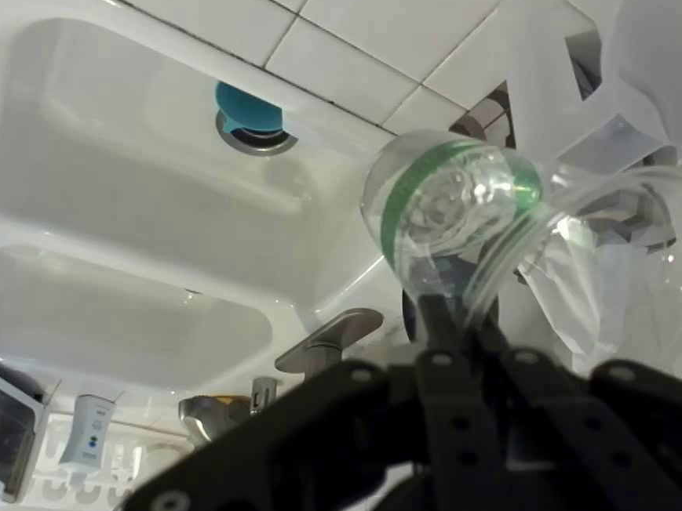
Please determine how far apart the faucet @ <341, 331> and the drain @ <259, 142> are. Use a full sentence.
A straight line from the faucet @ <341, 331> to the drain @ <259, 142> would be 31.2 cm long.
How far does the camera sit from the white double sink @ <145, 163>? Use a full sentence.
In this image, the depth of the white double sink @ <145, 163> is roughly 82.6 cm.
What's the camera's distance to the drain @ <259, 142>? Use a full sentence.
In camera coordinates, the drain @ <259, 142> has a depth of 80.8 cm.
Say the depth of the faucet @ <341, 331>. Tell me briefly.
From the lens, the faucet @ <341, 331> is about 89.3 cm away.
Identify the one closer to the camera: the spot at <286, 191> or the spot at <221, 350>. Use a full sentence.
In the depth comparison of the spot at <286, 191> and the spot at <221, 350>, the closer one is the spot at <286, 191>.
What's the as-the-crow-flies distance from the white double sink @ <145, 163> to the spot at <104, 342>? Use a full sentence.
The spot at <104, 342> lies at a distance from the white double sink @ <145, 163> of about 37.7 cm.
